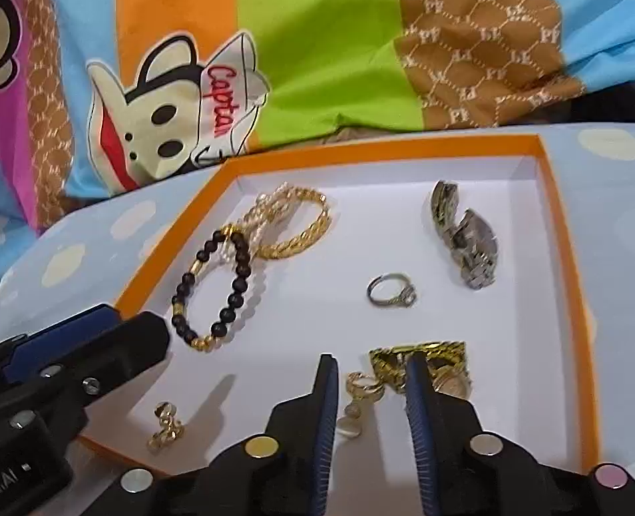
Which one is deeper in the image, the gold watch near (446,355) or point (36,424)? The gold watch near (446,355)
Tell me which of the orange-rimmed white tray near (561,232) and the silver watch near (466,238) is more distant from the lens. The silver watch
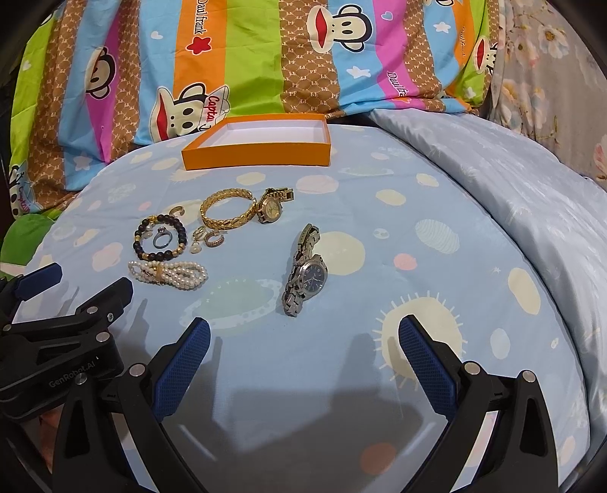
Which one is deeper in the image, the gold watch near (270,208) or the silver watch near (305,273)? The gold watch
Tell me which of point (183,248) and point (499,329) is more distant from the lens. Point (183,248)
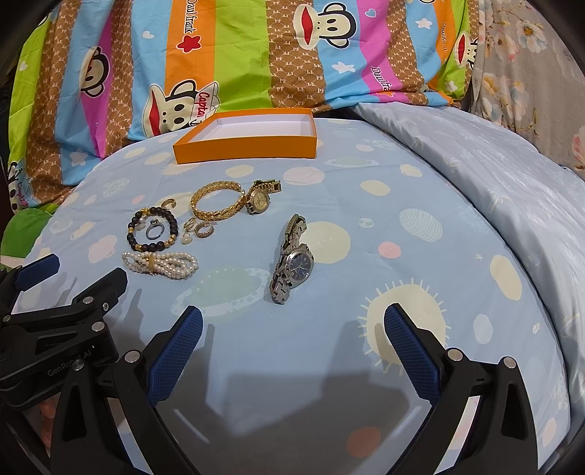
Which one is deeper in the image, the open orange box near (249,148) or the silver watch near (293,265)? The open orange box
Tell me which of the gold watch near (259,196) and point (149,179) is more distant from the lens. Point (149,179)
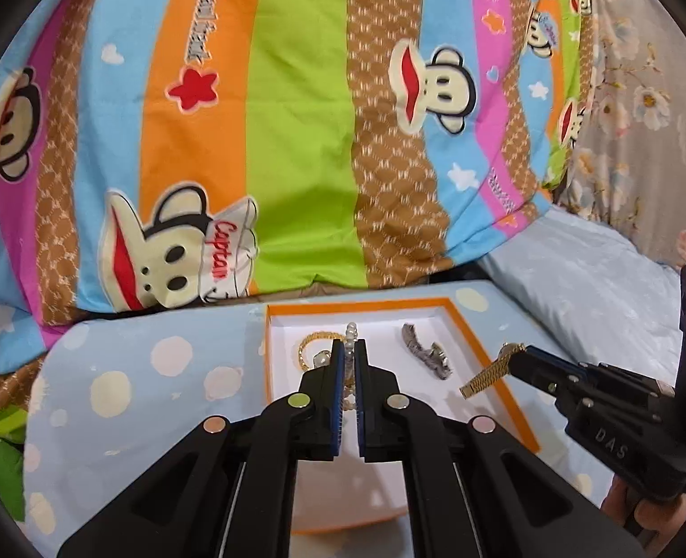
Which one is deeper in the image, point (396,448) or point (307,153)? Point (307,153)
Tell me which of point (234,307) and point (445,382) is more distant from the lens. Point (234,307)
